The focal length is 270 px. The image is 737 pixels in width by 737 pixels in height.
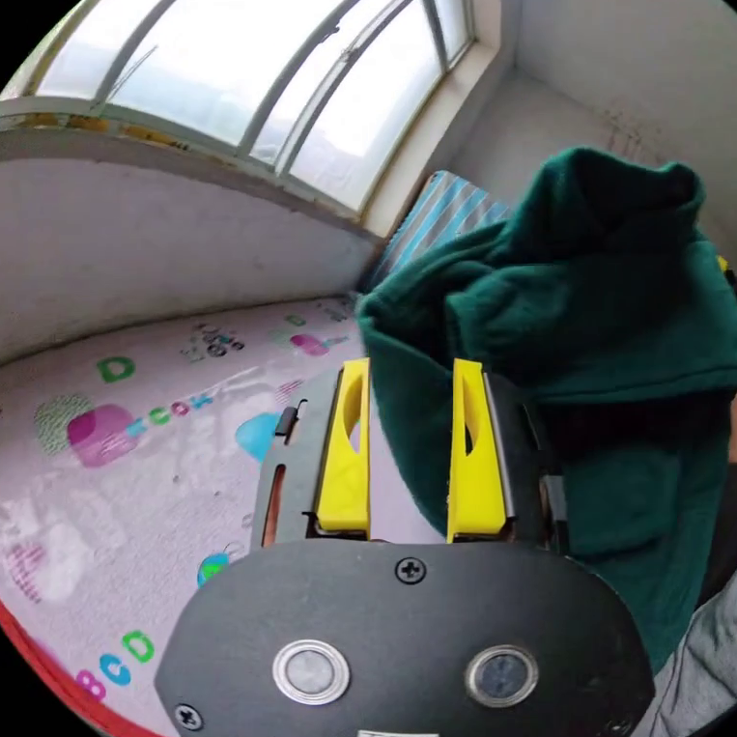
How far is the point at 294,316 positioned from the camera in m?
1.139

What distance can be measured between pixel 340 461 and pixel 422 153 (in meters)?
1.958

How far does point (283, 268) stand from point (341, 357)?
45.6cm

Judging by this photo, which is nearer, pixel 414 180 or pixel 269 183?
pixel 269 183

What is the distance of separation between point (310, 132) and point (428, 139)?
0.889 metres

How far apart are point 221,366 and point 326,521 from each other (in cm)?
71.8

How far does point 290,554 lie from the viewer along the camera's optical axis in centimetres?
5.2

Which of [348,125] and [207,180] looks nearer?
[207,180]

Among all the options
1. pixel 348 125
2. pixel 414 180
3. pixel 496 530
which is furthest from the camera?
pixel 414 180

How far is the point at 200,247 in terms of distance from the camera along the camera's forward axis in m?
0.679

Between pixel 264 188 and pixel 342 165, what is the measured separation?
74.6cm

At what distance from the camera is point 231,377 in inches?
25.97

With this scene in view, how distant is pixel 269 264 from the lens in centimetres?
98.8

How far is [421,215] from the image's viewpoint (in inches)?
59.96

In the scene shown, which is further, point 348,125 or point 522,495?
point 348,125

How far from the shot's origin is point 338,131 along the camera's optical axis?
3.359 ft

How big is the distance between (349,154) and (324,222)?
52.0 cm

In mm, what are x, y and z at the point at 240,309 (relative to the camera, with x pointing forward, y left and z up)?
(981, 493, 222)

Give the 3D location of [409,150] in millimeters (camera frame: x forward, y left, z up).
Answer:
(1425, -220, 1418)

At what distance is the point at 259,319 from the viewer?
3.225ft

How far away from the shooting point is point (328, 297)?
1567mm

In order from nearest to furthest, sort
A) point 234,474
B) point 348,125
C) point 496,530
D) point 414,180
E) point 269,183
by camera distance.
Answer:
point 496,530
point 234,474
point 269,183
point 348,125
point 414,180

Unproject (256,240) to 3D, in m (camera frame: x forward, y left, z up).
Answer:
(0.852, 0.397, 0.435)
